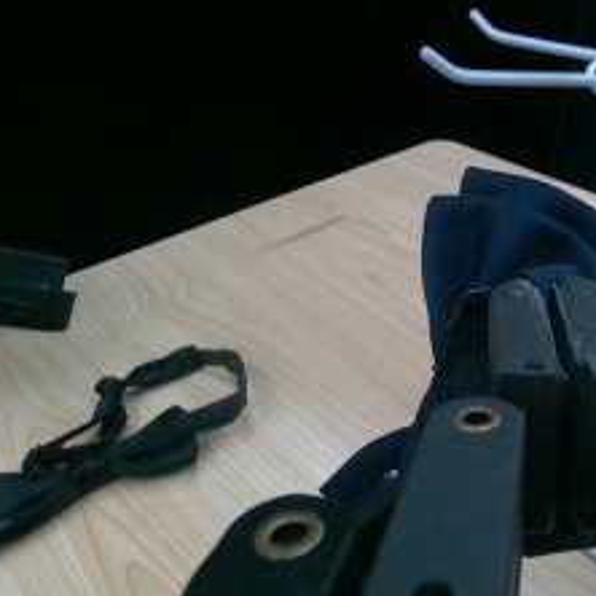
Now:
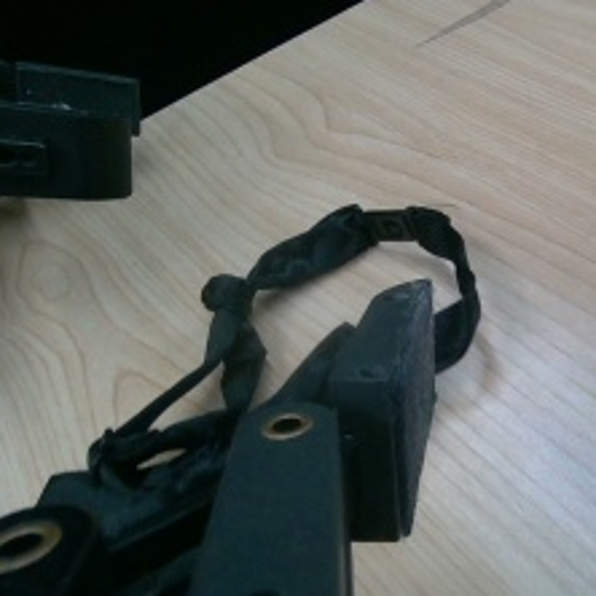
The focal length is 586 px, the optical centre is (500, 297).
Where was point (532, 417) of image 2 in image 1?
[263, 452]
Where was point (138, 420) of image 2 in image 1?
[54, 442]
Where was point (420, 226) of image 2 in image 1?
[226, 359]
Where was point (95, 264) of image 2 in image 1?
[18, 367]
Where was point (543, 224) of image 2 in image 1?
[297, 363]
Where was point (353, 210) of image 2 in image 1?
[192, 348]
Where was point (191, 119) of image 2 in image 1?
[96, 283]
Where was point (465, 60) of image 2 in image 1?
[282, 265]
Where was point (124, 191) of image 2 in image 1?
[62, 328]
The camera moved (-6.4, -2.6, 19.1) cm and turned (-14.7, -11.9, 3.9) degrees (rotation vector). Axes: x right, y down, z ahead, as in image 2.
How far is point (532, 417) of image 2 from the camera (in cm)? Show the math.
Match in image 1: (263, 452)
Lens distortion: small
With the camera's turn undone = (263, 452) rotated by (14.7, 11.9, -3.9) degrees = (406, 304)
Shift in x = 406 - 532 = -126 px
Pixels from centre = 406 - 500 = -94 px
Depth = (focal length * move right - pixels from centre * move ahead) / shift = (586 * (-6.4) - (-94) * 19.1) / (-126) = (-3750.4 - (-1795.4)) / (-126) = -1955 / (-126) = 15.5 cm
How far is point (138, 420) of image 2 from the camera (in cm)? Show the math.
Match in image 1: (54, 442)
Lens distortion: too large to triangulate
Depth by eye ≈ 14.1 cm
